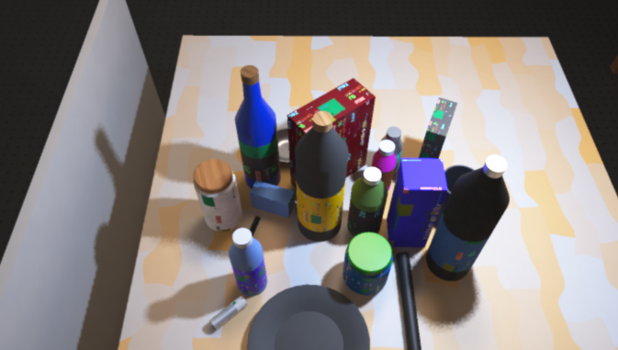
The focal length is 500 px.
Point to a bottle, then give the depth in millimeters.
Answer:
(257, 132), 913 millimeters

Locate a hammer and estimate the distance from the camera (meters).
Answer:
[414,347], 0.844 meters

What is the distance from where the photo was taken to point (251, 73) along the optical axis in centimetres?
84.1

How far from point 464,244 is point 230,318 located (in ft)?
1.399

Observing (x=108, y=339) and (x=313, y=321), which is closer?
(x=313, y=321)

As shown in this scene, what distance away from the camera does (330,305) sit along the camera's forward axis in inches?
35.63

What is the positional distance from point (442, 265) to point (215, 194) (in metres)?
0.431

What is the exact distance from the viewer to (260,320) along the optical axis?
884 millimetres

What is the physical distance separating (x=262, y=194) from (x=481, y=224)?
429 mm

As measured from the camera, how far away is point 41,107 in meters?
2.178

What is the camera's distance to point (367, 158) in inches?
44.00

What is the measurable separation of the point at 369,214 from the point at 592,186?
0.531 meters

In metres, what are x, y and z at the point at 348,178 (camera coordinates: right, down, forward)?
(0.085, 0.008, 1.085)

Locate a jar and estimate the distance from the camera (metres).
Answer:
(218, 195), 0.903 metres

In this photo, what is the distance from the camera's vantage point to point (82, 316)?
1019mm

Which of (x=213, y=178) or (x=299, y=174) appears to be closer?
(x=299, y=174)

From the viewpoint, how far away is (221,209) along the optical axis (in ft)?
3.082

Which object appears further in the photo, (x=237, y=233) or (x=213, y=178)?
(x=213, y=178)

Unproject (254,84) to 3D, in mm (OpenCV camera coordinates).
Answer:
(-90, -152, 850)

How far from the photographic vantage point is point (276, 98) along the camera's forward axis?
122.6cm
